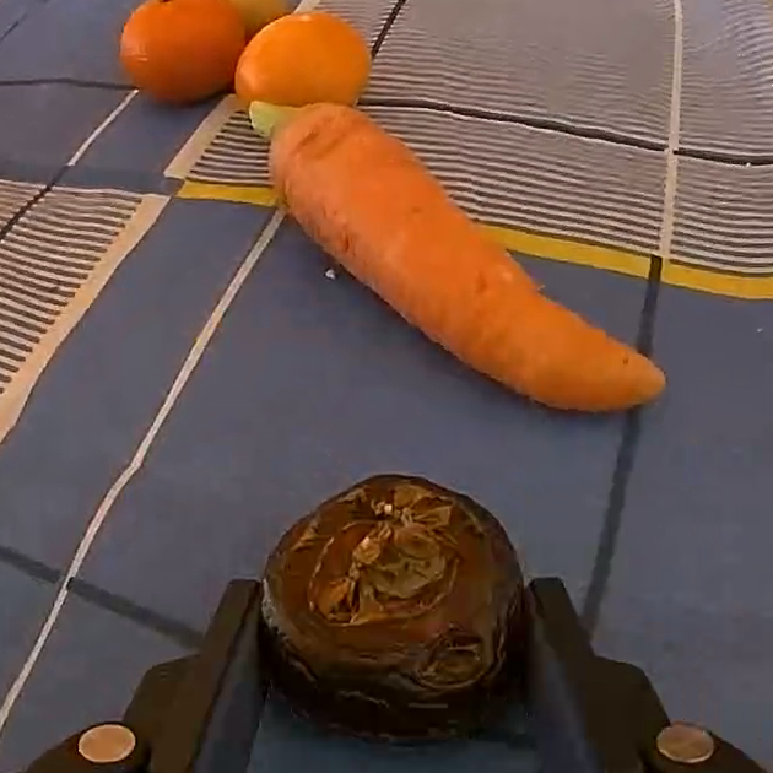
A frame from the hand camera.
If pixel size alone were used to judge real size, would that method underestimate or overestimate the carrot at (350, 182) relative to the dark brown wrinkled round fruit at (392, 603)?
Underestimate.
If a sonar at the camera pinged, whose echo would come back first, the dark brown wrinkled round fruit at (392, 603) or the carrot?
The dark brown wrinkled round fruit.
